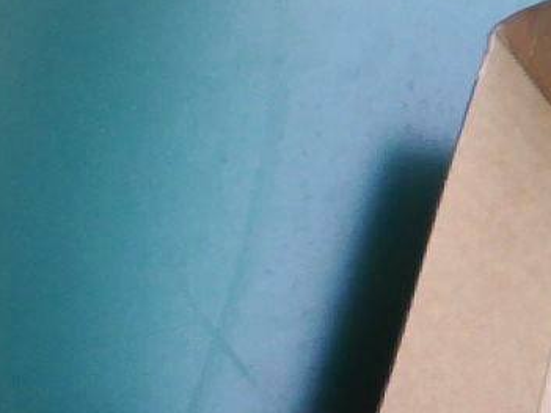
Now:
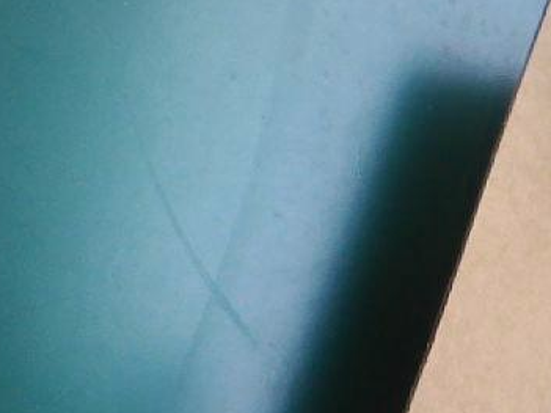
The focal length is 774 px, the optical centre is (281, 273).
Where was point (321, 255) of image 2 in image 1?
[307, 304]
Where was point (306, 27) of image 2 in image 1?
[286, 117]
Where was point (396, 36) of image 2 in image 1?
[364, 120]
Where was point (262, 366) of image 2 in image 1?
[260, 402]
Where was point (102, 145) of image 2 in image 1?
[117, 220]
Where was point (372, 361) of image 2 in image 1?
[359, 396]
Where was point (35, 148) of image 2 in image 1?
[61, 225]
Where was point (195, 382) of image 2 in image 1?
out of view
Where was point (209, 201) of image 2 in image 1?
[208, 263]
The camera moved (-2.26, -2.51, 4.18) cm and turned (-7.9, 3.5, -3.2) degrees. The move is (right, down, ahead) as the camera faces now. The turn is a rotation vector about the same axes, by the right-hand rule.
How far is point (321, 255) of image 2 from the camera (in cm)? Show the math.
Same point in image 1: (307, 304)
Lens distortion: small
Corrected for the turn = (307, 304) rotated by (7.9, -3.5, 3.2) degrees = (261, 197)
Parallax in x = 261 - 321 = -60 px
Pixels from centre = 261 - 281 = -20 px
Depth = (focal length * move right - pixels from centre * move ahead) / parallax = (774 * (-2.26) - (-20) * 4.18) / (-60) = (-1749.24 - (-83.6)) / (-60) = -1665.64 / (-60) = 27.8 cm
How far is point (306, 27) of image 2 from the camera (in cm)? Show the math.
Same point in image 1: (286, 117)
Lens distortion: small
Corrected for the turn = (286, 117) rotated by (7.9, -3.5, 3.2) degrees = (250, 1)
Parallax in x = 250 - 306 = -56 px
Pixels from centre = 250 - 281 = -31 px
Depth = (focal length * move right - pixels from centre * move ahead) / parallax = (774 * (-2.26) - (-31) * 4.18) / (-56) = (-1749.24 - (-129.58)) / (-56) = -1619.66 / (-56) = 28.9 cm
